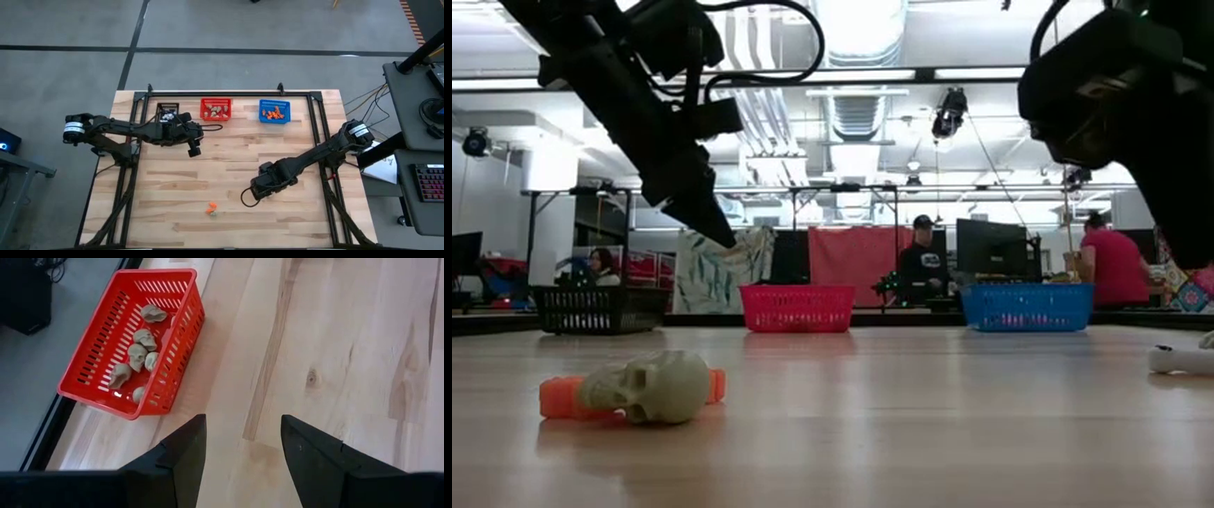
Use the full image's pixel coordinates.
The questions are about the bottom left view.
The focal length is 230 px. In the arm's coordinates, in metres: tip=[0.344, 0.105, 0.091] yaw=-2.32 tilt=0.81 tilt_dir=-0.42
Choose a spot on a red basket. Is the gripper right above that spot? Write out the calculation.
Red basket: at (132, 340)
Spot straight below the gripper: (273, 448)
Error right in the image ≈ -0.159 m
Error up in the image ≈ 0.135 m
Image right, in the arm's axes = (cos(yaw), sin(yaw)) = (cos(-2.32), sin(-2.32)) = (-0.681, -0.732)
Image up, in the arm's axes = (-sin(yaw), cos(yaw)) = (0.732, -0.681)
Move = error right · image right + error up · image up = -0.159 · (-0.681, -0.732) + 0.135 · (0.732, -0.681) = (0.207, 0.024) m
Target = tip + move = (0.344, 0.105) + (0.207, 0.024) = (0.551, 0.129) m
Length of the move = √(0.207² + 0.024²) = 0.208 m
Lined up (within 0.02 m)? 0.208 ≥ 0.02, so no
